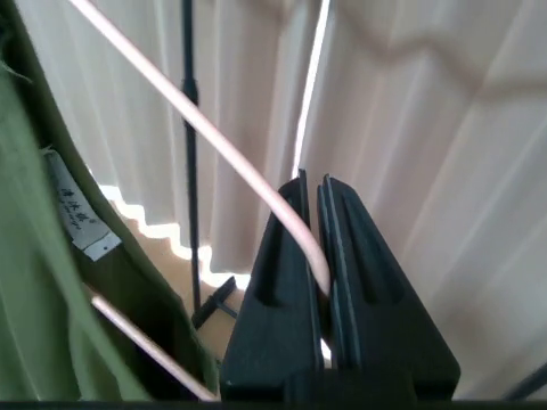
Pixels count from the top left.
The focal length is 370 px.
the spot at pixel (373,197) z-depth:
32 inches
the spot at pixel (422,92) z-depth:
24 inches
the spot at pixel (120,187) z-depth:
52 inches
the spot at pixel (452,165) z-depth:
26 inches
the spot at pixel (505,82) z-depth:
21 inches
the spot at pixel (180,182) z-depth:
44 inches
